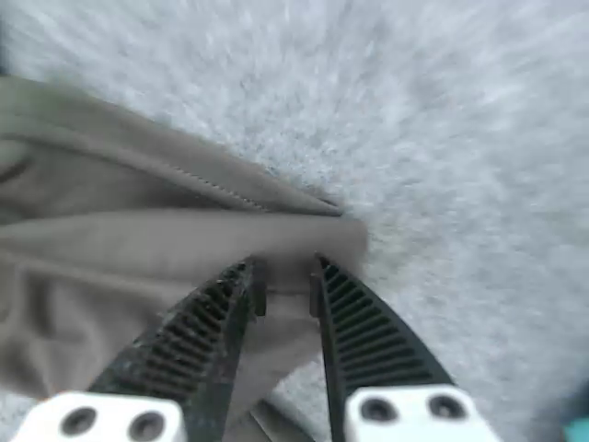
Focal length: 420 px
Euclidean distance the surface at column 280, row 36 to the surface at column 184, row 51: 28 millimetres
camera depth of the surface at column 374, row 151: 132 millimetres
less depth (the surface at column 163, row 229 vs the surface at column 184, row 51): The surface at column 184, row 51
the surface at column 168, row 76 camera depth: 124 millimetres
